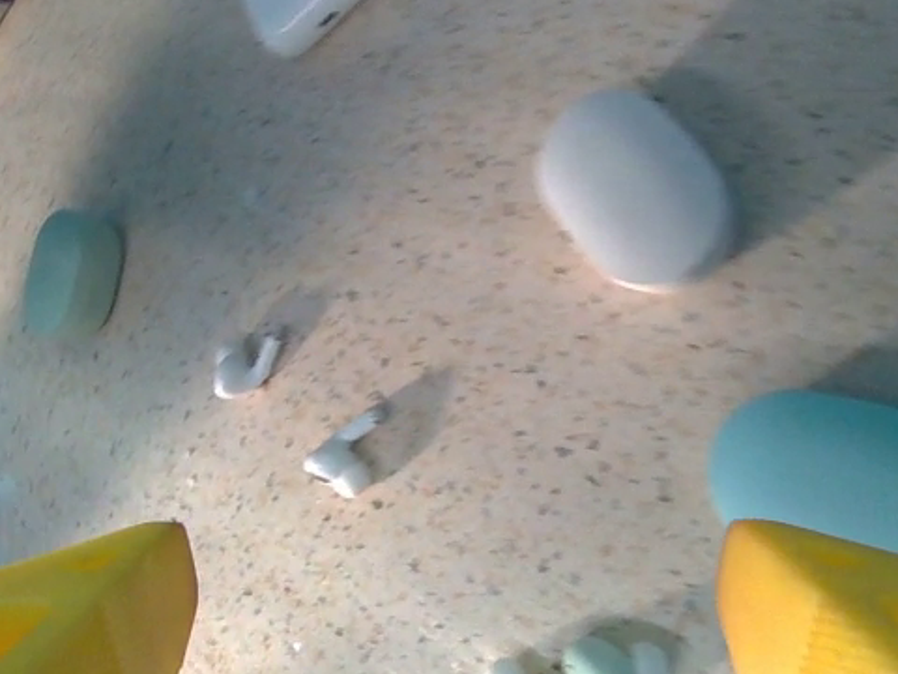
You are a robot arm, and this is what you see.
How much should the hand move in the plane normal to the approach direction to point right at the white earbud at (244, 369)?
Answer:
Left by 8 cm, then down by 8 cm.
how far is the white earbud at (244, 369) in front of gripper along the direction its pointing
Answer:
17 cm.
